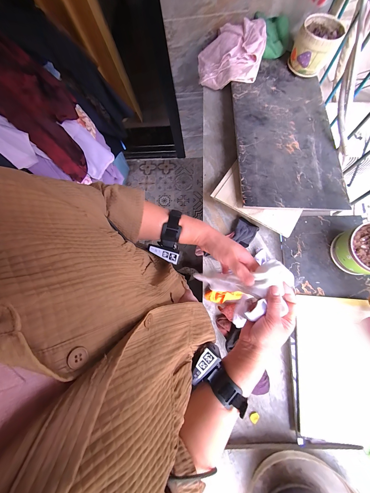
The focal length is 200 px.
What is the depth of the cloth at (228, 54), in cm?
74.0
